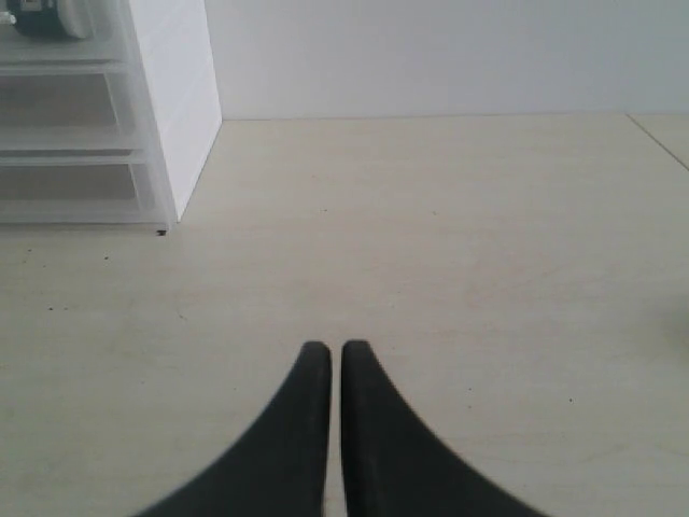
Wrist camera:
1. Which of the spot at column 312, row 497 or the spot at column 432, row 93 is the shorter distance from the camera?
spot at column 312, row 497
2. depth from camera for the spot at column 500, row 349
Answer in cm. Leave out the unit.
36.0
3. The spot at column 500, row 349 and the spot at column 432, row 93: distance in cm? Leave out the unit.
39.3
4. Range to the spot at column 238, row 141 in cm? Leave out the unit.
63.2
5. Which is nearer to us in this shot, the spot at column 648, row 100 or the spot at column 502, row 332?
spot at column 502, row 332
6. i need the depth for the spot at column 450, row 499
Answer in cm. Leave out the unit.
6.2
